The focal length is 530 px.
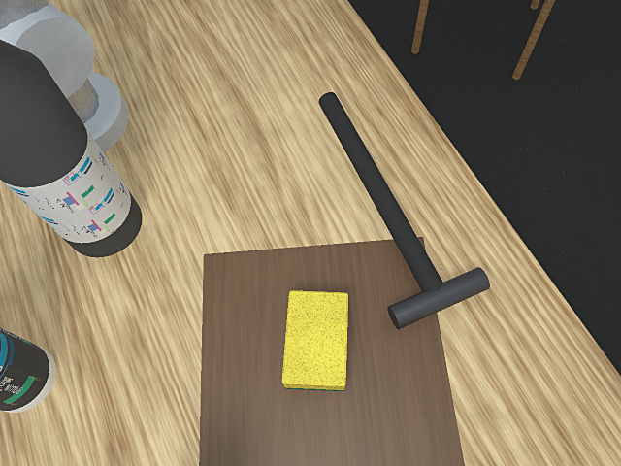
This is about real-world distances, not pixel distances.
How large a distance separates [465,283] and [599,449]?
0.203 metres

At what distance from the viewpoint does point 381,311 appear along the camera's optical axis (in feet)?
1.875

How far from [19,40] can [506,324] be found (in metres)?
0.567

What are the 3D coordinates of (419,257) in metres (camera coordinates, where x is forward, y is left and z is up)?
(0.570, -0.120, -0.027)

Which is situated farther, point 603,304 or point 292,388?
point 603,304

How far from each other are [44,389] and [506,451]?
0.462 meters

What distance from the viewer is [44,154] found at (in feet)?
1.474

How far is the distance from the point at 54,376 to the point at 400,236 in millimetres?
392

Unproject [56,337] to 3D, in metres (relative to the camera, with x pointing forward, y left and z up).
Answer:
(0.576, 0.271, -0.112)

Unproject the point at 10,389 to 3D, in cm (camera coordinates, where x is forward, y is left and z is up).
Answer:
(49.3, 27.3, -14.3)

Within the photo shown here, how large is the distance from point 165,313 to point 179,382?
0.258 ft

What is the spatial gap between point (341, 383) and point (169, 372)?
18.2cm

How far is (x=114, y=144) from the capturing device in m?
0.685

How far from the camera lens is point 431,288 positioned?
1.822ft

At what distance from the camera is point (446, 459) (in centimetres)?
50.4

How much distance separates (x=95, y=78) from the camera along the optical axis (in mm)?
689

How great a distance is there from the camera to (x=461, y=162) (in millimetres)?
654

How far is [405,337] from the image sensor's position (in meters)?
0.558

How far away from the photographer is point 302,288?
587 millimetres
